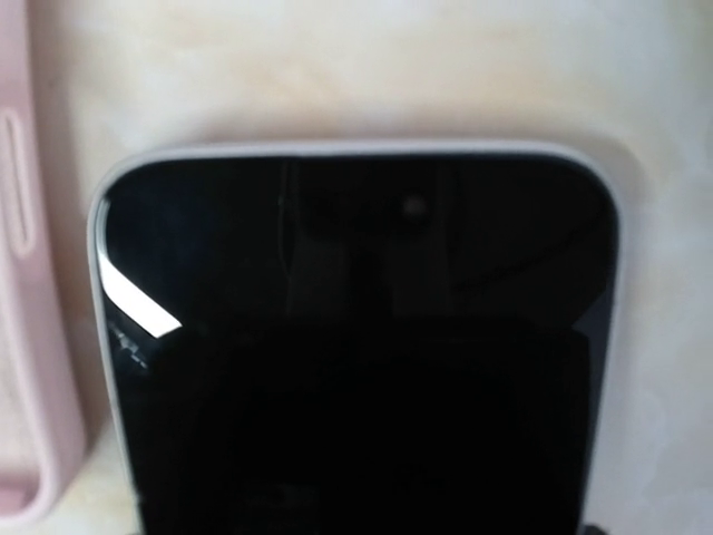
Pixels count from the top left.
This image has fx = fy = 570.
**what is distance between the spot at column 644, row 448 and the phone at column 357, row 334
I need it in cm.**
Roughly 5.8 cm in a straight line.

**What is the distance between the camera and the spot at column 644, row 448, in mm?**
91 mm.

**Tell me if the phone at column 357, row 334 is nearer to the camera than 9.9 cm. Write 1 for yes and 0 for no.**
1

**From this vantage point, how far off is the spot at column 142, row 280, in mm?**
It's roughly 75 mm from the lens.

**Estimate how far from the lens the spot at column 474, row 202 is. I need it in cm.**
The depth is 7.3 cm.

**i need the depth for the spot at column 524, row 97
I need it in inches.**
It's 3.0 in away.

